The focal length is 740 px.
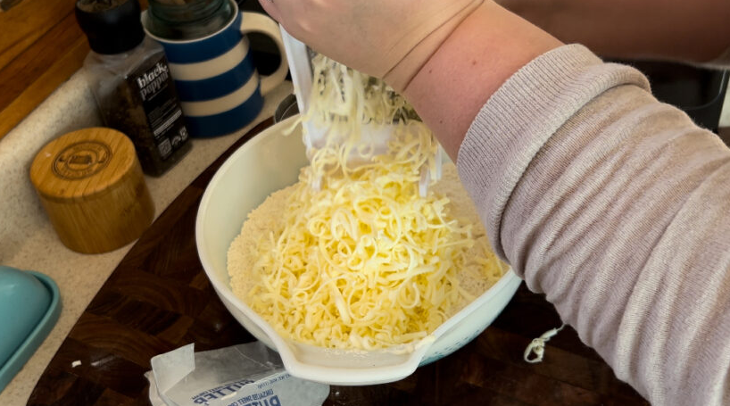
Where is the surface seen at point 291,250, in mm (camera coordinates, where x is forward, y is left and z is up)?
(850, 85, -55)

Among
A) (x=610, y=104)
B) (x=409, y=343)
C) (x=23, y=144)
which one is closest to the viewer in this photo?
(x=610, y=104)

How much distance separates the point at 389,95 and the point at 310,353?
276 mm

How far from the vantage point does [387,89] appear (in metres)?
0.76

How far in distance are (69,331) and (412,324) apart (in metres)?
0.42

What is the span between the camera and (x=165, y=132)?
103cm

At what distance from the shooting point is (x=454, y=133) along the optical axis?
19.1 inches

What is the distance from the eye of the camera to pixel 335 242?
0.83 m

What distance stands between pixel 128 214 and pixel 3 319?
20 centimetres

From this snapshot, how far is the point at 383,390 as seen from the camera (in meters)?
0.78

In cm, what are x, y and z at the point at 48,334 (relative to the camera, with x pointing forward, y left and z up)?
(90, 39, -16)

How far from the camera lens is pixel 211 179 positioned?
96cm

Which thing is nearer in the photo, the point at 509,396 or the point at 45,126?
the point at 509,396

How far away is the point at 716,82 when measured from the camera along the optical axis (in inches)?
37.5

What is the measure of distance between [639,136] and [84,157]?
72 centimetres

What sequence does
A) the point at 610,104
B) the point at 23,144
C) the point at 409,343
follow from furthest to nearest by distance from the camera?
the point at 23,144
the point at 409,343
the point at 610,104

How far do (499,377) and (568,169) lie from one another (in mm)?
416

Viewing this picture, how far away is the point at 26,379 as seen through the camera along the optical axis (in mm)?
850

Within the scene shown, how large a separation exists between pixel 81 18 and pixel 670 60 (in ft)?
2.25

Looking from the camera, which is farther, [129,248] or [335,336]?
[129,248]

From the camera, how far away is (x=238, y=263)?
0.89m

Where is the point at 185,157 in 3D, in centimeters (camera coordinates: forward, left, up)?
(110, 27, 7)

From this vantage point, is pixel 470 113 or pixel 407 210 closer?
pixel 470 113
